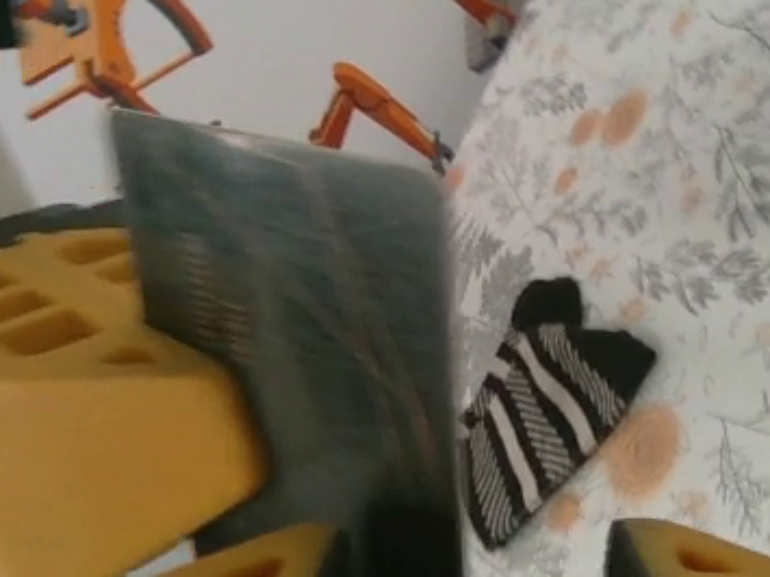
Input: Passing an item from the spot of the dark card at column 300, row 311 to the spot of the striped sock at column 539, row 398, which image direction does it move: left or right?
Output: Right
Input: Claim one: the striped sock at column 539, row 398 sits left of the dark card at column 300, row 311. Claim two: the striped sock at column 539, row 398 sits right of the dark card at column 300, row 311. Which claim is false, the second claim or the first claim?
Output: The first claim
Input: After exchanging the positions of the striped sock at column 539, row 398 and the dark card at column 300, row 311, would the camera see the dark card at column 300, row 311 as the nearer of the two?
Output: No
